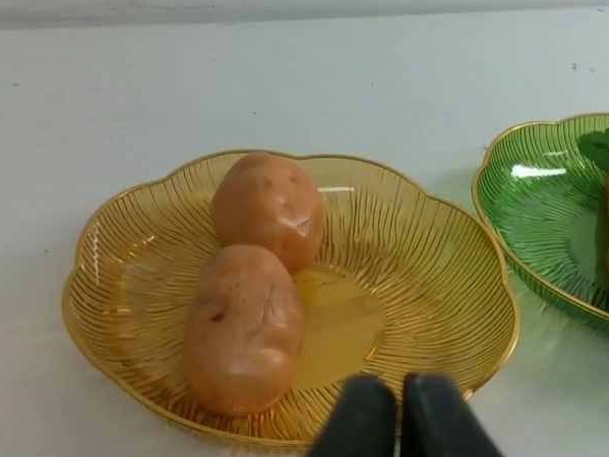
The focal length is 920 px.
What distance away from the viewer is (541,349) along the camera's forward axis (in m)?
0.539

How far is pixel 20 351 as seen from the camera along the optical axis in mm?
508

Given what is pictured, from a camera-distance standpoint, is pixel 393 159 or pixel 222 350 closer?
pixel 222 350

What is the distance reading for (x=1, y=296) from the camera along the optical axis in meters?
0.539

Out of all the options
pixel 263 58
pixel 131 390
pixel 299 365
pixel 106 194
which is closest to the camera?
pixel 131 390

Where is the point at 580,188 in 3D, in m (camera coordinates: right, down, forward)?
(0.203, -0.029, 0.663)

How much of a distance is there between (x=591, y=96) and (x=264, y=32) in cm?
29.7

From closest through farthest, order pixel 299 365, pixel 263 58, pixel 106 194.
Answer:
1. pixel 299 365
2. pixel 106 194
3. pixel 263 58

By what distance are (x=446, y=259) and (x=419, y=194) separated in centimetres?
4.3

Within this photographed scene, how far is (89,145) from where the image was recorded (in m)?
0.664

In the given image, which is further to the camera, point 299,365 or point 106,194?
point 106,194

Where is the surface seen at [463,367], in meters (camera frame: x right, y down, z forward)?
(0.084, 0.074, 0.485)

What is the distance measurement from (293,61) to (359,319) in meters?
0.324

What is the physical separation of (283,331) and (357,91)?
1.187 ft

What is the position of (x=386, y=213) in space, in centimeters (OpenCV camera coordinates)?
(5.1, -0.9, 56.4)

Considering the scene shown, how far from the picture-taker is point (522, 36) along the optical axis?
2.868 feet

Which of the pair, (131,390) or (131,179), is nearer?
(131,390)

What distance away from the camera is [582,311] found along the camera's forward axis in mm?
521

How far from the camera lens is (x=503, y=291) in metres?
0.499

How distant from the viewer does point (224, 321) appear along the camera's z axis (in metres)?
0.436

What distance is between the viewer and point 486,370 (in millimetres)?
463

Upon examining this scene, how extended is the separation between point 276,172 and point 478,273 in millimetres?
130

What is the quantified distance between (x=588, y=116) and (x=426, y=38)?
0.720 ft
